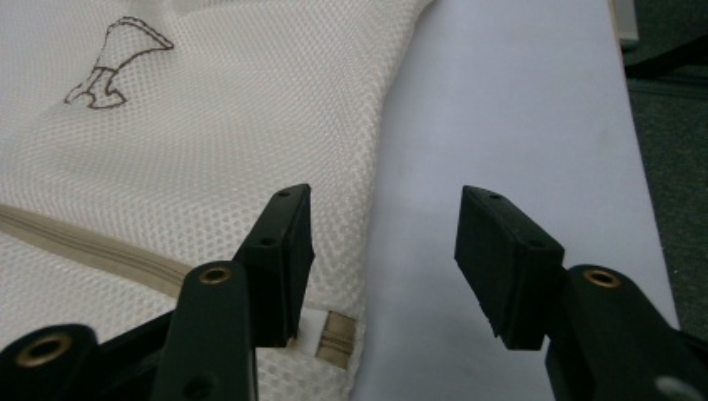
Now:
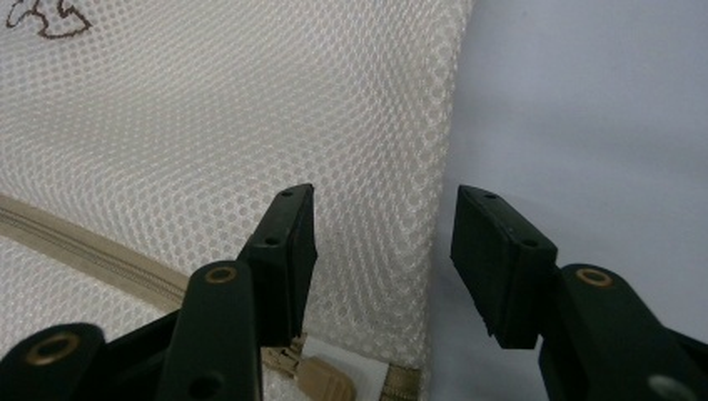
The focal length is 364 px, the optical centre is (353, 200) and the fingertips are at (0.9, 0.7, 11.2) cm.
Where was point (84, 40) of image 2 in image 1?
[120, 110]
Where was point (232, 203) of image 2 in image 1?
[219, 213]
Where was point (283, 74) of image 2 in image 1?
[264, 127]
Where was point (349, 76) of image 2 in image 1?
[311, 126]
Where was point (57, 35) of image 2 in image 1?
[101, 107]
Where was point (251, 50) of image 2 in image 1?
[242, 113]
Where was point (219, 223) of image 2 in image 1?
[208, 227]
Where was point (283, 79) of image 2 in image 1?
[264, 130]
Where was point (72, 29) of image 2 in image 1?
[113, 103]
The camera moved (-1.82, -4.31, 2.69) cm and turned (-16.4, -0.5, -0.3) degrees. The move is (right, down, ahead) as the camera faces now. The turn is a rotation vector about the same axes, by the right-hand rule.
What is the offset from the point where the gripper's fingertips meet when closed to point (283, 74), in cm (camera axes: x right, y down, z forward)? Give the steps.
In image 1: (264, 127)
Lens distortion: small
With the camera's turn undone = (264, 127) rotated by (16.4, 0.5, 0.3) degrees = (259, 8)
Disparity in y = 8 - 74 = -66 px
Pixels from centre = 8 - 200 = -192 px
Depth = (focal length * move down - pixels from centre * move ahead) / disparity = (364 * (-4.31) - (-192) * 2.69) / (-66) = (-1568.84 - (-516.48)) / (-66) = -1052.36 / (-66) = 15.9 cm
Right of the camera = (x - centre x) * depth / focal length = (283 - 353) * 15.9 / 364 = -3.1 cm
Down from the camera = (y - centre y) * depth / focal length = (74 - 200) * 15.9 / 364 = -5.5 cm
From the fingertips = (right, down, depth) - fingertips = (-3.1, -5.5, 15.9) - (0.9, 0.7, 11.2) = (-4.0, -6.2, 4.7) cm
Would the fingertips close on that exact spot? no
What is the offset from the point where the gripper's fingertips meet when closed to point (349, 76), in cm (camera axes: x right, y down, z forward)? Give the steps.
In image 1: (311, 126)
Lens distortion: small
With the camera's turn undone = (311, 126) rotated by (16.4, 0.5, 0.3) degrees = (311, 7)
Disparity in y = 7 - 76 = -69 px
Pixels from centre = 7 - 200 = -193 px
Depth = (focal length * move down - pixels from centre * move ahead) / disparity = (364 * (-4.31) - (-193) * 2.69) / (-69) = (-1568.84 - (-519.17)) / (-69) = -1049.67 / (-69) = 15.2 cm
Right of the camera = (x - centre x) * depth / focal length = (349 - 353) * 15.2 / 364 = -0.2 cm
Down from the camera = (y - centre y) * depth / focal length = (76 - 200) * 15.2 / 364 = -5.2 cm
From the fingertips = (right, down, depth) - fingertips = (-0.2, -5.2, 15.2) - (0.9, 0.7, 11.2) = (-1.1, -5.9, 4.0) cm
Would the fingertips close on that exact spot? no
